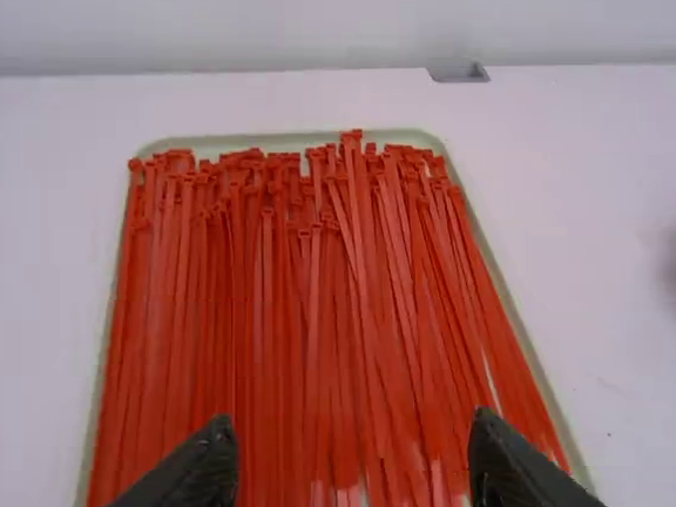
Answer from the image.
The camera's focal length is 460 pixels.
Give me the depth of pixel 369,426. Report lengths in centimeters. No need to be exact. 25cm
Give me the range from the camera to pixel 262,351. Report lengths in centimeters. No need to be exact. 27cm
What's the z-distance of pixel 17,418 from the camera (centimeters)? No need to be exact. 25cm
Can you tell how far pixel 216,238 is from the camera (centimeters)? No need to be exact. 32cm
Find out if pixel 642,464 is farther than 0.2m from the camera yes
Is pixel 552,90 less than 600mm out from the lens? yes
